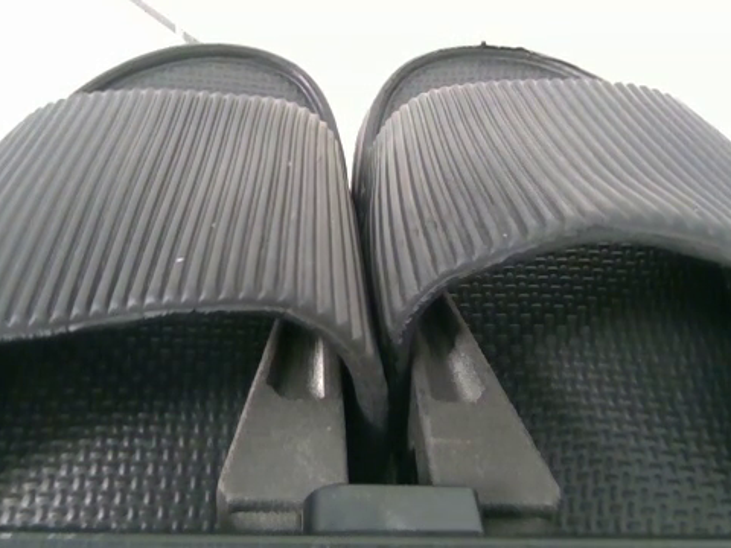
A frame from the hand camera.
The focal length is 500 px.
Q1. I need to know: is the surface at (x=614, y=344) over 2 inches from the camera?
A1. yes

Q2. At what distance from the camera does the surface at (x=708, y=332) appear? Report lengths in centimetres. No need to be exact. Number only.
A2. 11

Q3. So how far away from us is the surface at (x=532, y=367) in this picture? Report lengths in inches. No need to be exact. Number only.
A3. 4

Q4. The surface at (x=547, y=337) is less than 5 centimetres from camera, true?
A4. no

